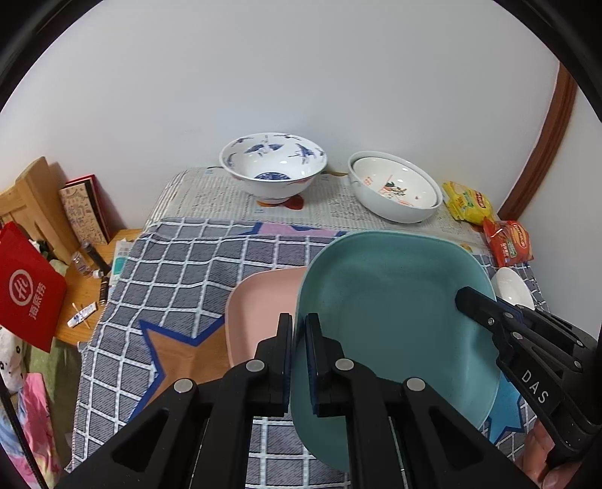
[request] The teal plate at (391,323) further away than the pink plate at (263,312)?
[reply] Nope.
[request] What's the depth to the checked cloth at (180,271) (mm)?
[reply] Approximately 286 millimeters.
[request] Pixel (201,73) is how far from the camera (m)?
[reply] Roughly 0.300 meters.
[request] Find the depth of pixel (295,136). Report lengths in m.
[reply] I'd say 0.406 meters.
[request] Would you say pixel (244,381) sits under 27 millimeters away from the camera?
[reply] Nope.
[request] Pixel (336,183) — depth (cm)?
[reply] The depth is 45.9 centimeters.
